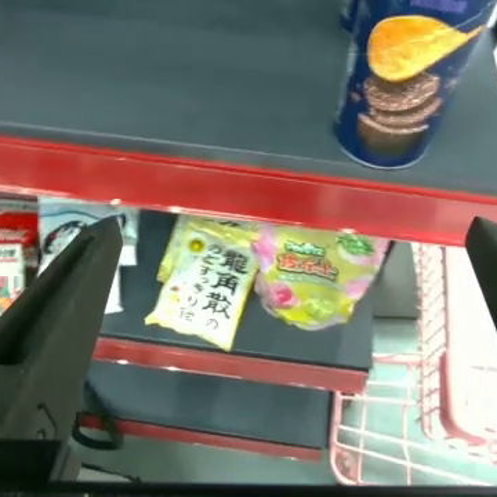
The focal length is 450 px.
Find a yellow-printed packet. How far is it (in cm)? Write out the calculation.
Location: (205, 294)
Edge pixels: (187, 333), (221, 231)
Apparent size = √((221 − 187)² + (333 − 231)²) = 108 px
True size ≈ 17.2 cm
Depth = focal length × true size ÷ apparent size = 450 × 17.2 ÷ 108 = 71.7 cm
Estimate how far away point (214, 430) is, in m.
0.995
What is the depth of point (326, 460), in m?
1.025
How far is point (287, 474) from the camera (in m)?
1.017
